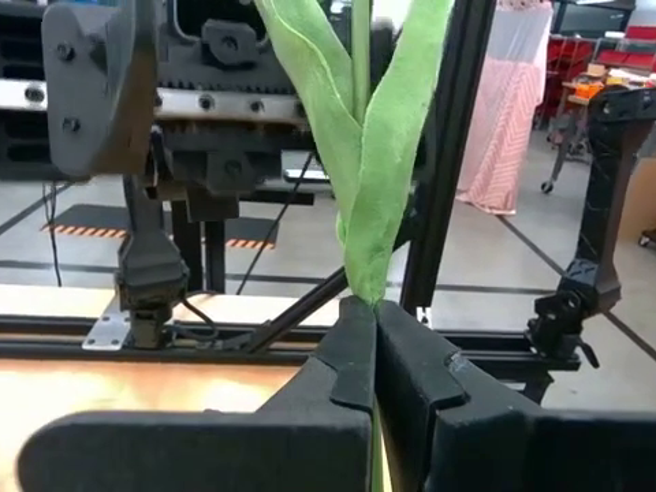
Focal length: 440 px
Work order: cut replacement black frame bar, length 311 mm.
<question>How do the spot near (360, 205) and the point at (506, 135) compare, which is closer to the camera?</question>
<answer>The spot near (360, 205).</answer>
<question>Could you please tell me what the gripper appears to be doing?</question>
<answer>The gripper appears to be holding an artificial-looking plant piece between its black fingers.</answer>
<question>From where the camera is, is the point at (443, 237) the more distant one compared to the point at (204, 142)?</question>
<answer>Yes.</answer>
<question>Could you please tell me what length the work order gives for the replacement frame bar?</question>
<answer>The work order gives a length of 311 mm.</answer>
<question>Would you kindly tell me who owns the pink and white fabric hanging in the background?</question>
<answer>I'm sorry, but the photo can't show who owns that fabric.</answer>
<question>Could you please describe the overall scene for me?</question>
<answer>Two black gripper fingers in the foreground hold a soft-looking green, leafy item upright. Behind them are black frame bars, dark mechanical equipment and a light wooden surface. Farther back there is a grey floor with dark lines, a hanging pink and white fabric, and some red items.</answer>
